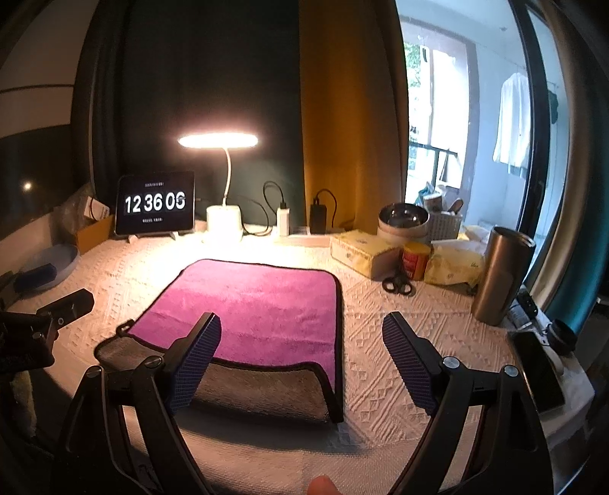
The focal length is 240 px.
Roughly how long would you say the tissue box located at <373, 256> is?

15.1cm

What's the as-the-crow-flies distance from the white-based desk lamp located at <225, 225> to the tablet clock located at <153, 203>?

23.0cm

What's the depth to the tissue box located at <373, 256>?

41.5cm

